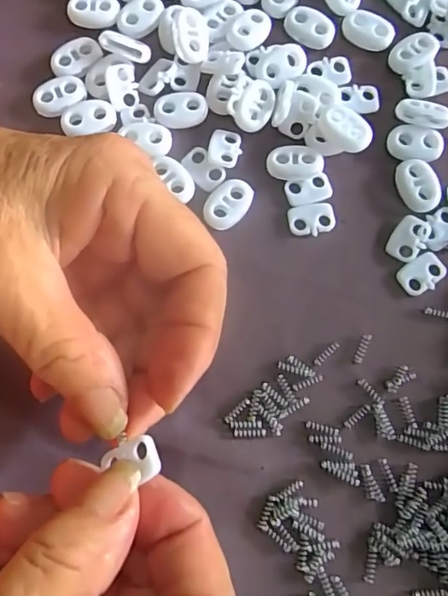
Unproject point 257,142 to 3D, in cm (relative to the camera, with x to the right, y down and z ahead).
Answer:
(1.4, -6.5, 21.4)

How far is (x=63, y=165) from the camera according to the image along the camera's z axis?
0.462 ft

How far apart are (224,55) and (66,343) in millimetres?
143

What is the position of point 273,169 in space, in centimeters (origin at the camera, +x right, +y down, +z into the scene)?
(2.0, -5.2, 20.6)

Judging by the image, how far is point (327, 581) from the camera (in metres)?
0.18

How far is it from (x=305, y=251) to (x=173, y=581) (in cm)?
12.6

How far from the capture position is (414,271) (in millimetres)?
203

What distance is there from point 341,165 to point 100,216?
0.11m

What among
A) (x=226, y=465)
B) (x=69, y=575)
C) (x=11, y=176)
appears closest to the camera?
(x=69, y=575)

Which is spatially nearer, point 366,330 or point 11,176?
point 11,176

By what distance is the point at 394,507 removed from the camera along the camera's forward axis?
7.32 inches

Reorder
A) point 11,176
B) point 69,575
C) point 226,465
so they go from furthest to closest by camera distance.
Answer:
point 226,465
point 11,176
point 69,575

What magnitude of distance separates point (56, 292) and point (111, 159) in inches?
1.61

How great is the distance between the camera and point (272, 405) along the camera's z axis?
0.19 meters

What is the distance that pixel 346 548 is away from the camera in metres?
0.18

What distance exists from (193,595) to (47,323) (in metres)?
0.08

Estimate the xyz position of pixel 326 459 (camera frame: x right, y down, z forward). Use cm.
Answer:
(3.7, 5.8, 18.8)

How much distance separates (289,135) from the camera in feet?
0.70

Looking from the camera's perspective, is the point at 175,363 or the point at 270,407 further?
the point at 270,407

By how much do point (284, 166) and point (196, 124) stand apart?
0.04 m

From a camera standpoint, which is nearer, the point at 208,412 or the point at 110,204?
the point at 110,204

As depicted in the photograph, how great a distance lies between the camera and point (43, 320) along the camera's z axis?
0.456 ft

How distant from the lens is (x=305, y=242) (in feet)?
0.68
